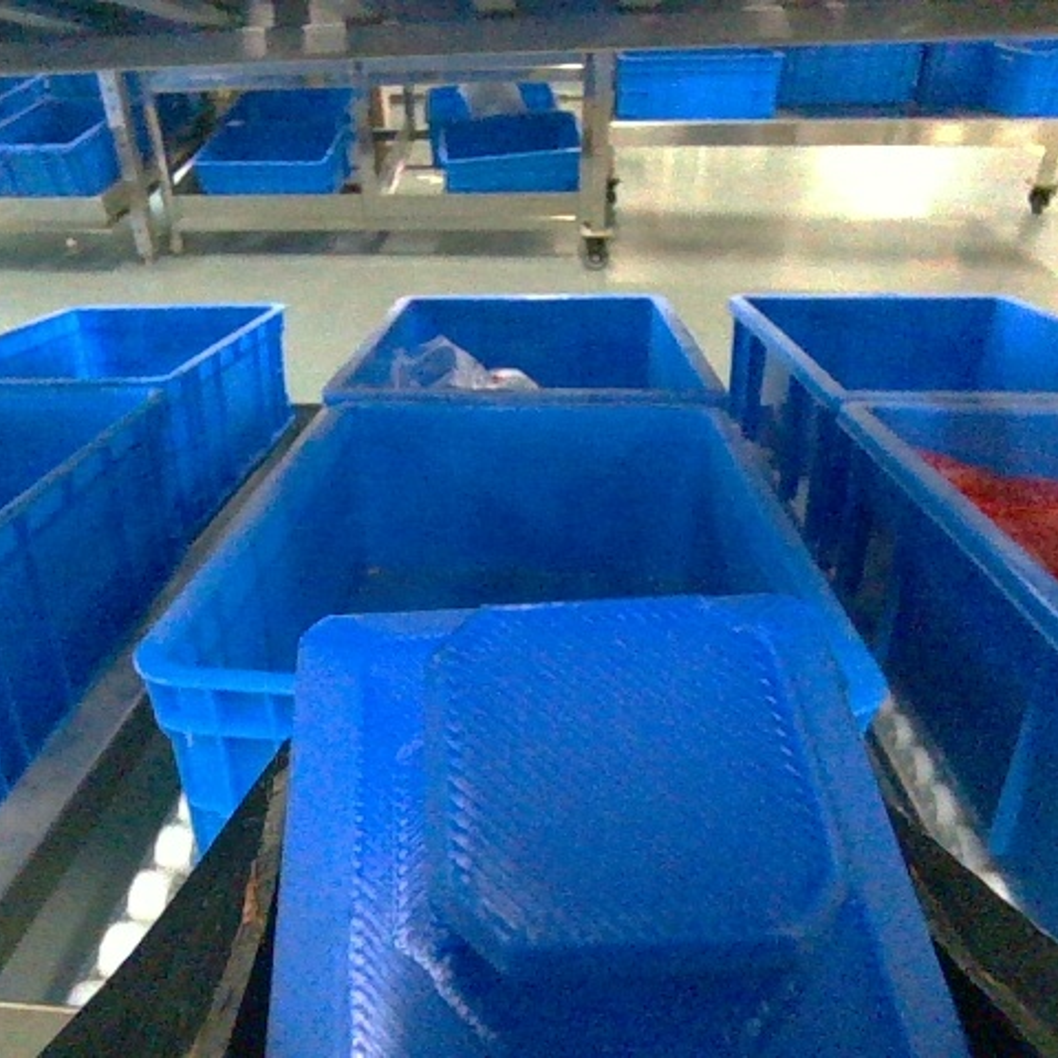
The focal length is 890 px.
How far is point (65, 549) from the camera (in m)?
0.61
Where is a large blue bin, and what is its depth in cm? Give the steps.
Pixel: (512, 765)
Edge pixels: (287, 827), (889, 827)
Apparent span = 889 - 287 = 602 px
Real span ≈ 4.4 cm
Distance from the camera = focal length × real span / apparent span = 890 × 4.4 / 602 = 6.5 cm
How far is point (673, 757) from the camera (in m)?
0.06
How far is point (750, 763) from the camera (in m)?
0.06
